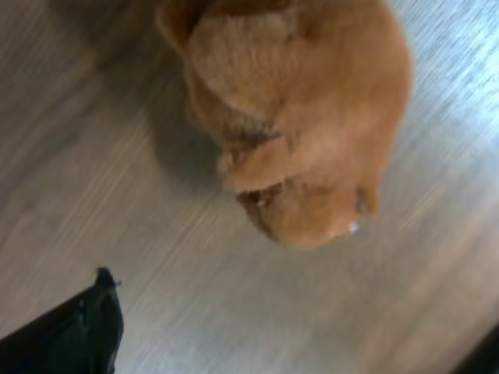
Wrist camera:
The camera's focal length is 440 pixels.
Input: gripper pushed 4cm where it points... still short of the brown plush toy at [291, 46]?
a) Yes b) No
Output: a
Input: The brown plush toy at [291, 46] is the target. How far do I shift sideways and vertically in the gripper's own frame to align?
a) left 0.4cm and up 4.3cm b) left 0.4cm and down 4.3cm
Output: a
